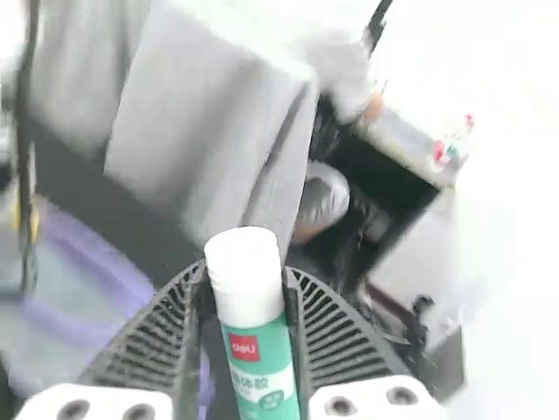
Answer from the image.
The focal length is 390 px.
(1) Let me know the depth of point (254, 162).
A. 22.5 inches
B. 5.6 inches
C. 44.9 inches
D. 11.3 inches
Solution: A
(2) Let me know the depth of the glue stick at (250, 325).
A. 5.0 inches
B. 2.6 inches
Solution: A
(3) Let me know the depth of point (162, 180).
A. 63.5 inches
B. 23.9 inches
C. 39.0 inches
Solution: B
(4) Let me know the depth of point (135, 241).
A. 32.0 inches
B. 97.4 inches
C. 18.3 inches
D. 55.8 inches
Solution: C
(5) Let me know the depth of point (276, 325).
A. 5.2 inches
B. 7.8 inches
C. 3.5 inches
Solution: A
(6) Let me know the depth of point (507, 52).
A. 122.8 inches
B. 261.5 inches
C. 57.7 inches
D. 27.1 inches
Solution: C
